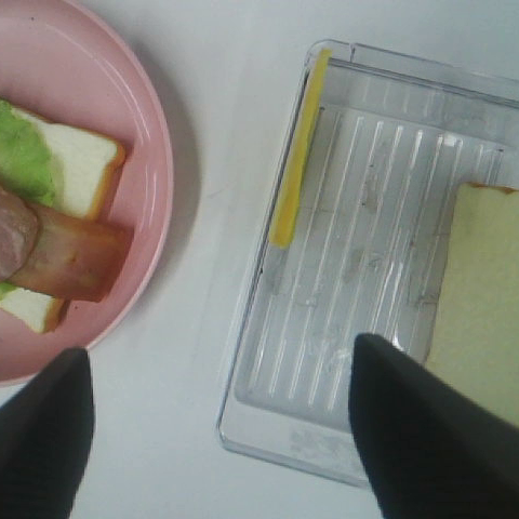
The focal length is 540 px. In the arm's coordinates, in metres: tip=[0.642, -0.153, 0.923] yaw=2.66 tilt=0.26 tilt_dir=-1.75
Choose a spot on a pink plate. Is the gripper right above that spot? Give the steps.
Pink plate: pixel (49, 56)
Spot straight below the gripper: (228, 257)
Gap right in the image ≈ -0.099 m
Gap up in the image ≈ 0.108 m
Image right, in the arm's axes = (cos(yaw), sin(yaw)) = (cos(2.66), sin(2.66)) = (-0.886, 0.463)
Image up, in the arm's axes = (-sin(yaw), cos(yaw)) = (-0.463, -0.886)
Move = gap right * image right + gap up * image up = -0.099 * (-0.886, 0.463) + 0.108 * (-0.463, -0.886) = (0.038, -0.142) m
Goal = tip + move = (0.642, -0.153) + (0.038, -0.142) = (0.680, -0.295) m
Distance to move = sqrt(0.038^2 + (-0.142)^2) = 0.147 m
Lined up (within 0.02 m)? 0.147 >= 0.02, so no
